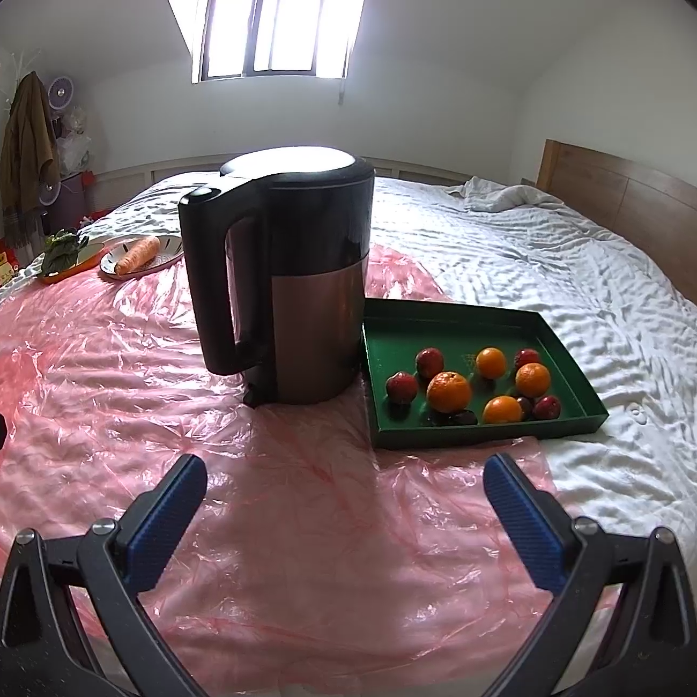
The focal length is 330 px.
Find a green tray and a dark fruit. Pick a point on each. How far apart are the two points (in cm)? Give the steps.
Green tray: at (397, 327), depth ≈ 44.9 cm
Dark fruit: at (402, 388), depth ≈ 33.1 cm
Offset in the image plane ≈ 7.4 cm
Depth offset = 44.9 − 33.1 = 11.8 cm
Total distance = √(offset in the image plane² + depth offset²) = √(7.4² + 11.8²) = 13.9 cm
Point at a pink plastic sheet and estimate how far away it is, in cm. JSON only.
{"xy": [331, 564], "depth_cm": 18.4}
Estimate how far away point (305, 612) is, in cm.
15.5
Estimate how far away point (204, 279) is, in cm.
19.6
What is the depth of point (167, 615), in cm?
13.6
